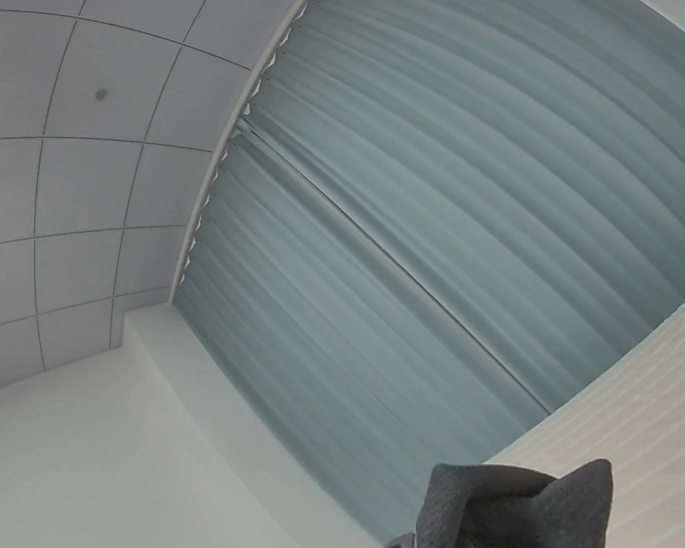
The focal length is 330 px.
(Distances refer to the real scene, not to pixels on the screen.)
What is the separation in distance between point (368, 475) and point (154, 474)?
60.72 inches

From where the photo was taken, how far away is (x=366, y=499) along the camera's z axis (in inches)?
75.49

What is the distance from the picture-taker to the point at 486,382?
142.2 centimetres

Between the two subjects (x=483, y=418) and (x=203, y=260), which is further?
(x=203, y=260)

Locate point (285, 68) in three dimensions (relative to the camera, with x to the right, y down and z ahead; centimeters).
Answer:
(-38.9, -128.7, 205.8)

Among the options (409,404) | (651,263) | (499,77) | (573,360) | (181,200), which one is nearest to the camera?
(651,263)

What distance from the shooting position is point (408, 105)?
1.60 m

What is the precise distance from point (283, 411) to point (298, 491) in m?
0.58

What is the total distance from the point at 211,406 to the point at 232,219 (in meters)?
1.33

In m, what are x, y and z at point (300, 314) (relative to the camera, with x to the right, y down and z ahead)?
(-0.257, 0.240, 2.075)

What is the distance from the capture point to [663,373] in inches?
21.06

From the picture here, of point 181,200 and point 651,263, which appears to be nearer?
point 651,263

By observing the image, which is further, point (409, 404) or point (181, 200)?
point (181, 200)

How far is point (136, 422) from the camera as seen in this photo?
227.0 centimetres

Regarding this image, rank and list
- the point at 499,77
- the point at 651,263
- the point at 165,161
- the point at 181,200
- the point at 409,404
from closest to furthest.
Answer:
the point at 651,263
the point at 499,77
the point at 409,404
the point at 165,161
the point at 181,200

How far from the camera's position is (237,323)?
96.45 inches

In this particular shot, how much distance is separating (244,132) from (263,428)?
208.3 cm

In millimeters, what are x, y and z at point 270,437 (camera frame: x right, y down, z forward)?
(-583, 1183, 2324)

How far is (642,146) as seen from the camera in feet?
3.32

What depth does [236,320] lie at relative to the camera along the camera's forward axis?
2454 millimetres

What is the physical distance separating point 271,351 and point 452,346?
1.27 metres

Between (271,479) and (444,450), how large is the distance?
4.127 ft

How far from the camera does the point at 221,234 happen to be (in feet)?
8.15
